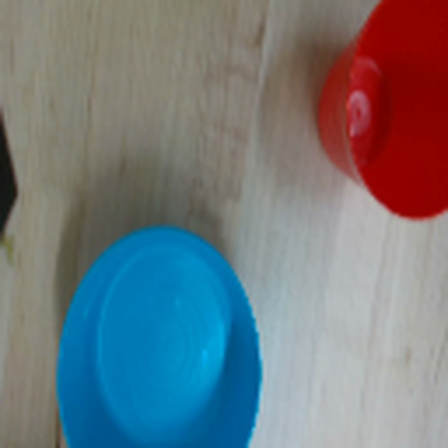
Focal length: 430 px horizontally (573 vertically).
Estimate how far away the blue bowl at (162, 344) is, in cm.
26.3
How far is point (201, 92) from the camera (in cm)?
28.1
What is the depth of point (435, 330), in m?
0.30
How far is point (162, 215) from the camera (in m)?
0.29
